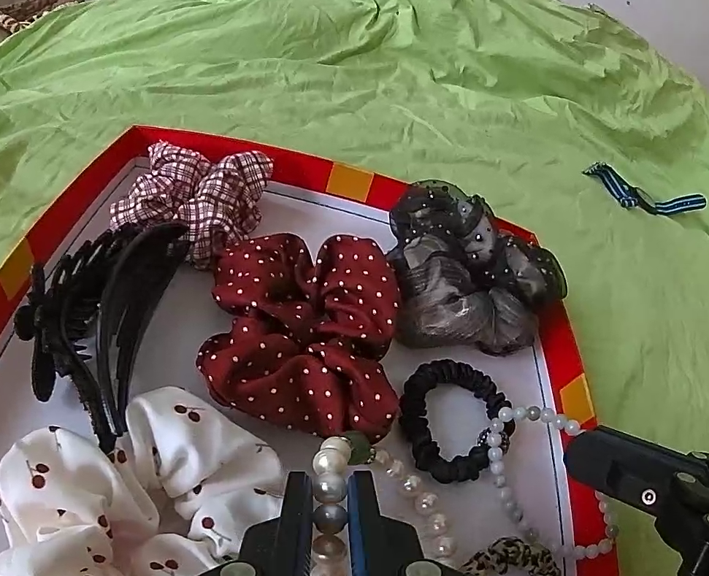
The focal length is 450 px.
[INFO] distant one of pixel (x=302, y=28), the white cherry scrunchie seen at (x=101, y=500): pixel (x=302, y=28)
[INFO] direct distance the plaid scrunchie seen at (x=196, y=195)–the red dotted scrunchie seen at (x=306, y=339): 4 inches
[INFO] nearer of the red dotted scrunchie seen at (x=306, y=339) and pixel (x=505, y=14): the red dotted scrunchie seen at (x=306, y=339)
